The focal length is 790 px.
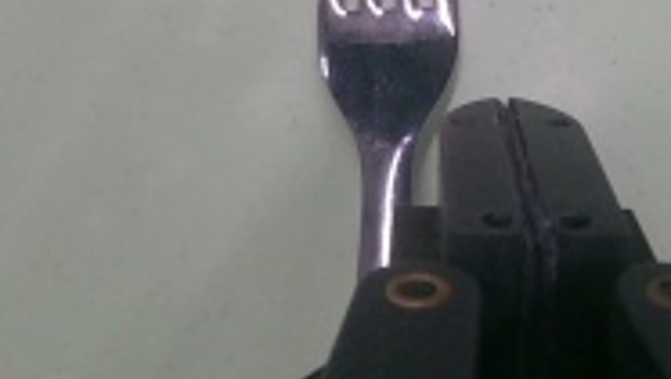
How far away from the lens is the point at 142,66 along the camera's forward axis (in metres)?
0.14

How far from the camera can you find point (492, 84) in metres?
0.13

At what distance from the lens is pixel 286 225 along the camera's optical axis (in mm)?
132

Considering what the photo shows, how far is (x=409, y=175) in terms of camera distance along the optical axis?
0.13 metres

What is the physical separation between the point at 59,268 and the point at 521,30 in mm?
87

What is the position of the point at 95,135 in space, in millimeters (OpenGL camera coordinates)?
(-41, 10, -140)

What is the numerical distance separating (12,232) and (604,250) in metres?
0.10

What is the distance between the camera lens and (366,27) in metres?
0.14

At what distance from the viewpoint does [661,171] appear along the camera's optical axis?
0.12 metres

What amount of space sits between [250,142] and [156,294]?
0.03 m

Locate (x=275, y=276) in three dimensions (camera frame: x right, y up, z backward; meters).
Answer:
(-0.009, -0.014, -0.131)

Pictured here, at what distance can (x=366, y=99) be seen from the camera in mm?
133

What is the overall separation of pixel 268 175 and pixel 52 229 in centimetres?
3.7

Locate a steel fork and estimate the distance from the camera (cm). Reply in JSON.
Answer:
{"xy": [384, 30], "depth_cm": 13.5}

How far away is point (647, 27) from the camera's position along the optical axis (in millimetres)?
129
